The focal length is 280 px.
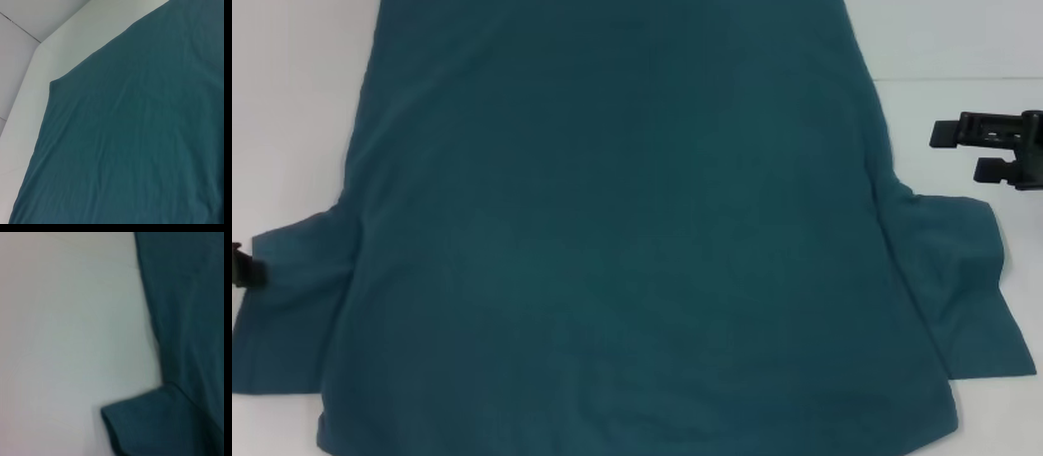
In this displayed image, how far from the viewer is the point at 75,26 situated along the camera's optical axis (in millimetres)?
957

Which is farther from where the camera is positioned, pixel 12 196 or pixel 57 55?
pixel 57 55

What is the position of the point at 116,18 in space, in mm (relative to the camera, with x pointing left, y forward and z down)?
(-13, 739, -242)

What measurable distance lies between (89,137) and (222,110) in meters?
0.27

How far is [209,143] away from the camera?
339mm

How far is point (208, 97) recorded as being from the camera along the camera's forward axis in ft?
1.24

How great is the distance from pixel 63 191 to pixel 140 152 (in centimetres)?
18.2

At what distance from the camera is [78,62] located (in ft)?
2.57

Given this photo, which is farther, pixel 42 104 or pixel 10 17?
pixel 10 17

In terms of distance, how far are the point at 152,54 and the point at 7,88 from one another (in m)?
0.68

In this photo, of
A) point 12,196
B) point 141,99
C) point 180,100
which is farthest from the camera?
point 12,196

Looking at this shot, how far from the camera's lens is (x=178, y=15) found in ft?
1.75

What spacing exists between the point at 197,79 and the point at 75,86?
362 millimetres

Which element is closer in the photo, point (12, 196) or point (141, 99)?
point (141, 99)

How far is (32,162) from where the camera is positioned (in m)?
0.66

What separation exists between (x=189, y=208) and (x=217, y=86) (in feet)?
0.54

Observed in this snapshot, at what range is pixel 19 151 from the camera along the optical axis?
30.31 inches

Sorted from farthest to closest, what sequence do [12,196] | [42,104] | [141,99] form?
[42,104] > [12,196] > [141,99]

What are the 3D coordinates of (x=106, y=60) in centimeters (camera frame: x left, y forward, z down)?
(1.3, 65.9, -12.1)

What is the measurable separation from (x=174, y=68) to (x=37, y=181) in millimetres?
364

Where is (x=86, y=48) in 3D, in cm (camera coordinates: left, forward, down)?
(7.0, 79.0, -17.7)

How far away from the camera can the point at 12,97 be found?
1046mm

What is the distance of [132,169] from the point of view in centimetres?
41.6
